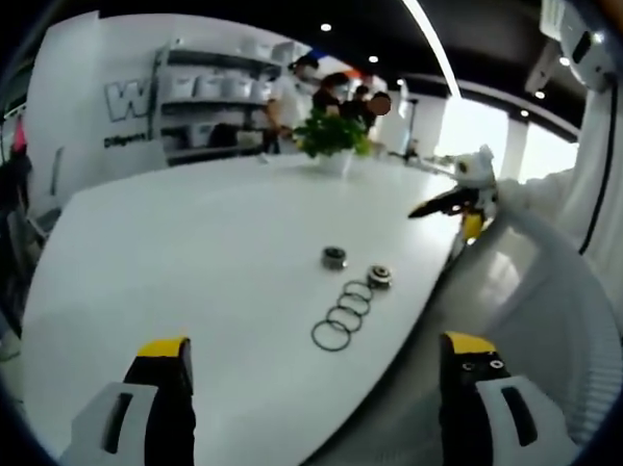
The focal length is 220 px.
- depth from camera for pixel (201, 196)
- 592 mm
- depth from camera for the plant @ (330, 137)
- 879 mm
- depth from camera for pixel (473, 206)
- 312 mm
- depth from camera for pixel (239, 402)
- 145 mm
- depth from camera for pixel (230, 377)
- 166 mm
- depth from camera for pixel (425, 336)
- 234 mm
